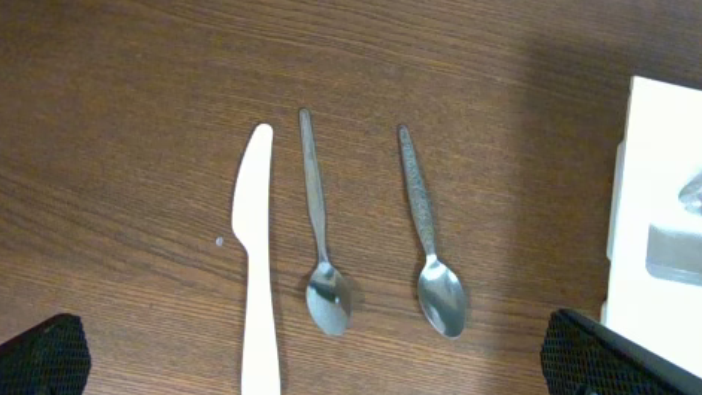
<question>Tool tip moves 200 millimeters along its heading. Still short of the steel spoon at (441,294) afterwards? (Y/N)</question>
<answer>N</answer>
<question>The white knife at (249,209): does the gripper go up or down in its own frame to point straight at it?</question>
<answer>down</answer>
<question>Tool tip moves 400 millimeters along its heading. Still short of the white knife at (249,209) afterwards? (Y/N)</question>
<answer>N</answer>
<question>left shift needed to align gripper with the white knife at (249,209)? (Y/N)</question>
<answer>Y</answer>
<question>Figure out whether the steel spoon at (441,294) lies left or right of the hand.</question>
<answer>right</answer>
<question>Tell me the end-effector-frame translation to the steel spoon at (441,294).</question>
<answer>right: 76 millimeters, down: 128 millimeters and forward: 162 millimeters</answer>
